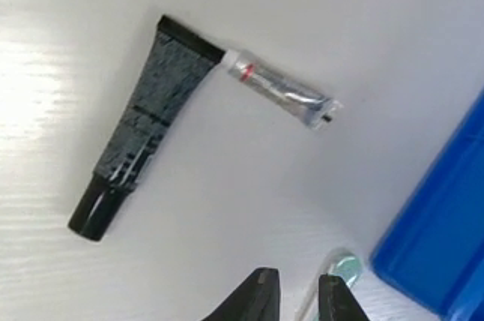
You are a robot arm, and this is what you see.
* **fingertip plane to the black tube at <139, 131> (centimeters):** 9.7
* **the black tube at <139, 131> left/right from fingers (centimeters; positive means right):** -6.8
